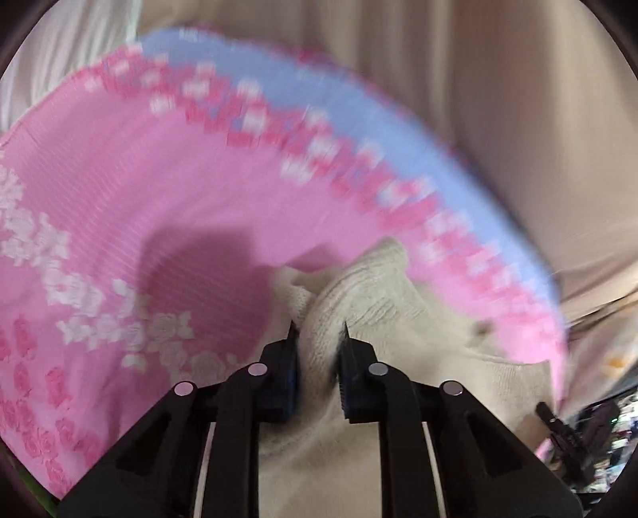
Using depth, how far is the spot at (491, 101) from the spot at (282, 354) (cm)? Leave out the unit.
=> 50.5
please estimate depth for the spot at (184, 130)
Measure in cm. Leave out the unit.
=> 20.5
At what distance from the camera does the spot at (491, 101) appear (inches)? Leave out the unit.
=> 11.5
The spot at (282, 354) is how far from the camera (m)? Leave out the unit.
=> 0.087
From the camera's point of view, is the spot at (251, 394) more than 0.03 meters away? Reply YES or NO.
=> YES
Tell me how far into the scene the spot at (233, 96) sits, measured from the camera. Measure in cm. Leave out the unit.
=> 24.9
